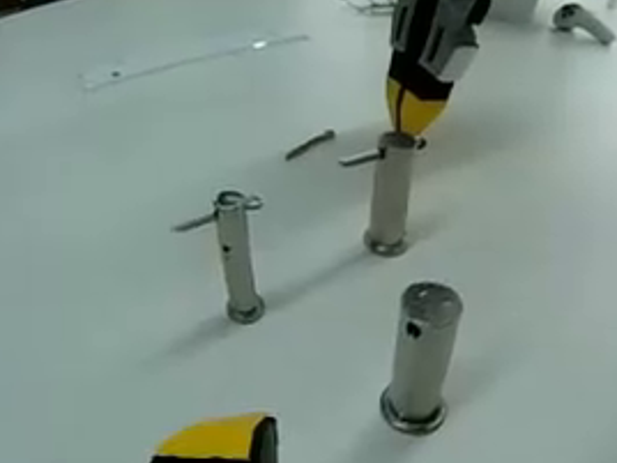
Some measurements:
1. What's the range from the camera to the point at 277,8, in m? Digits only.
0.728
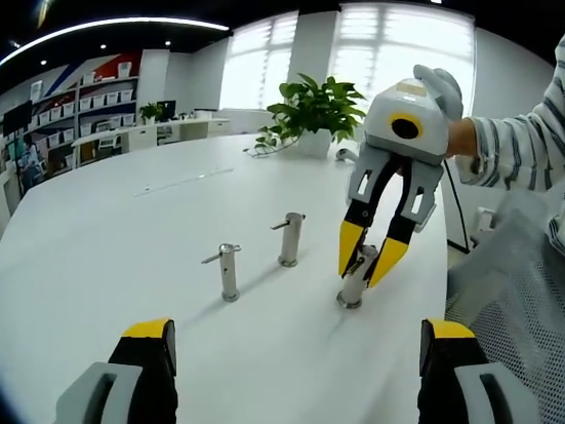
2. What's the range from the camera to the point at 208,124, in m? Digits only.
2.945
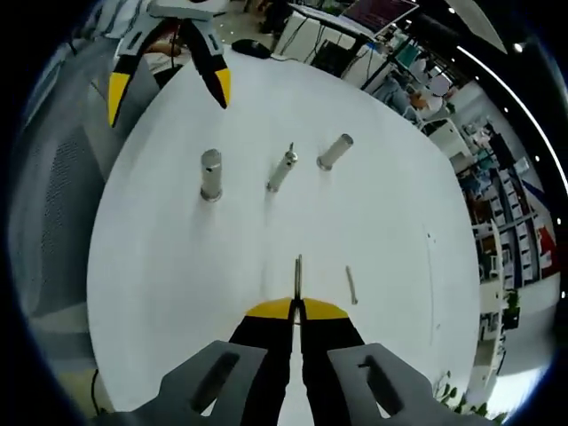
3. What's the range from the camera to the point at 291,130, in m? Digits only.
0.278
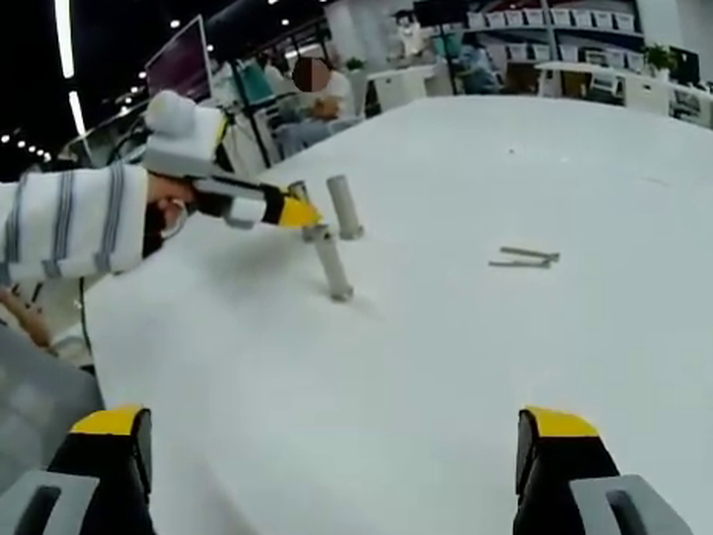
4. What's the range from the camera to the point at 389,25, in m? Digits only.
4.391
